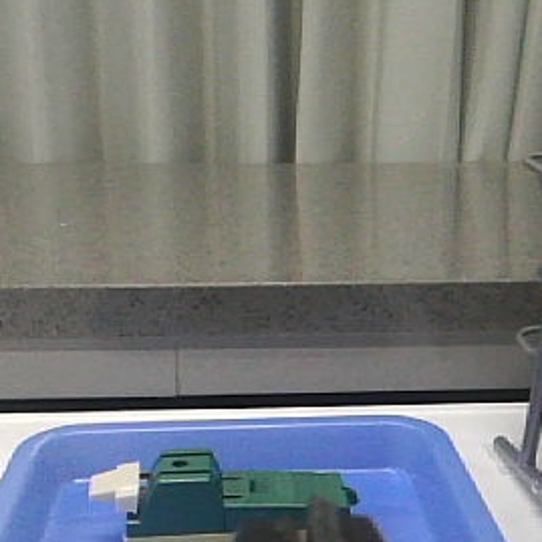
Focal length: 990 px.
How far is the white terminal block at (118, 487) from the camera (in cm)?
52.4
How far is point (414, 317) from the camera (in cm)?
71.9
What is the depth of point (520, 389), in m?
0.747
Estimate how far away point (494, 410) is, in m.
0.726
